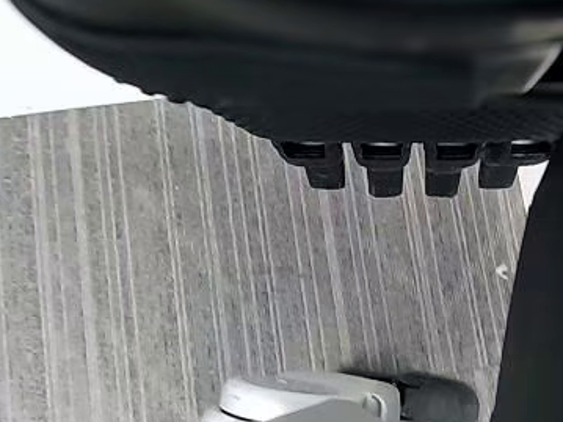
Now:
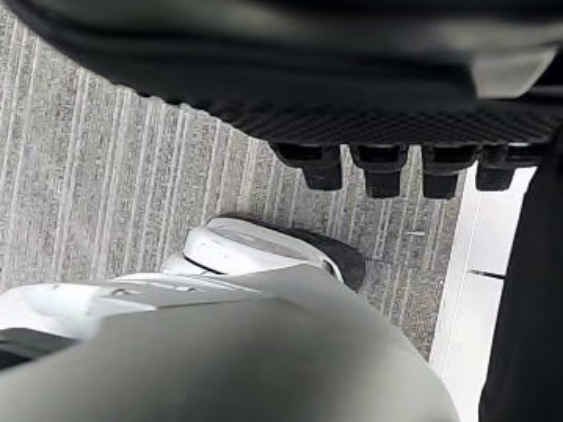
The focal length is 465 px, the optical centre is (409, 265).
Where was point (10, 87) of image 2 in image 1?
[118, 334]
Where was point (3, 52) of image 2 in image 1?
[105, 306]
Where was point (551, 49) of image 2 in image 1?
on the gripper
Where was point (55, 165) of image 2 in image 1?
[175, 390]
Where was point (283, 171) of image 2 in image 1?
[375, 319]
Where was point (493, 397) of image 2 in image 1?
on the gripper
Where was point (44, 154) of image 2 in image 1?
[163, 383]
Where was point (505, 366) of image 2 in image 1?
on the gripper
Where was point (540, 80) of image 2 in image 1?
on the gripper
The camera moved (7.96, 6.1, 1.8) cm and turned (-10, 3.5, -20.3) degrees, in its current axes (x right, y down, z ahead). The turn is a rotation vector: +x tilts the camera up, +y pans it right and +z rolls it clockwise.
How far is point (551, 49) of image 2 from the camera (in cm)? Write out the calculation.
In image 1: it moves with the camera, so can't triangulate
Depth by eye ~ 4.8 cm
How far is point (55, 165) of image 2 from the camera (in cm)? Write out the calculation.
In image 1: (175, 390)
Lens distortion: small
With the camera's turn undone = (175, 390) rotated by (10, -3.5, 20.3) degrees = (127, 216)
Shift in x = 127 - 55 = 72 px
Pixels from centre = 127 - 409 = -282 px
Depth = (focal length * move right - pixels from centre * move ahead) / shift = (465 * 7.96 - (-282) * 1.8) / 72 = (3701.4 - (-507.6)) / 72 = 4209 / 72 = 58.5 cm
